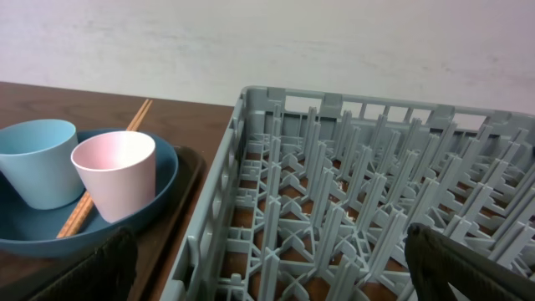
**Question:** Is the claim 'the pink cup near <114, 158> is not on the right side of the photo' correct?
**Answer:** yes

**Question:** Compared with the right side of the image, does the left side show less or more of the light blue cup near <38, 141>?
**Answer:** more

